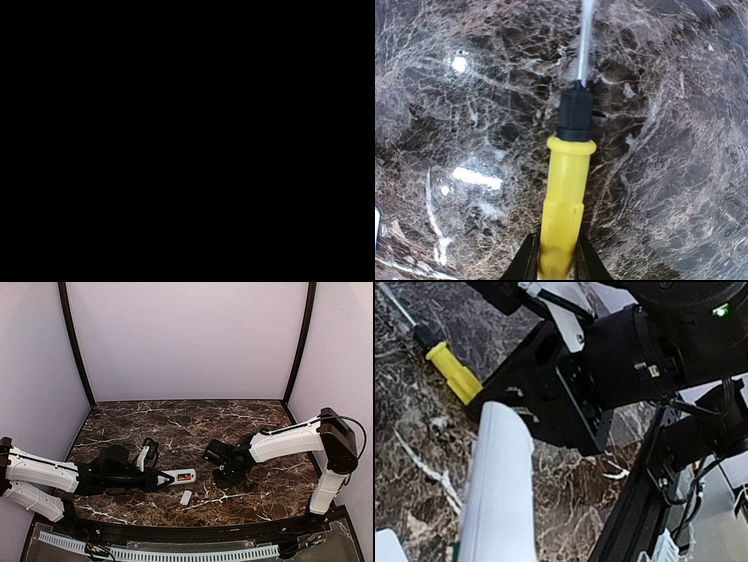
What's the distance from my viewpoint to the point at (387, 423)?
23.2 centimetres

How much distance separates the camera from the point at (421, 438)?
24.9 centimetres

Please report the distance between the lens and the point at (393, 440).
23.1 centimetres

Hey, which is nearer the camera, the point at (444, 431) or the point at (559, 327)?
the point at (559, 327)

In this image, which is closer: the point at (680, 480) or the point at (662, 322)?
the point at (662, 322)

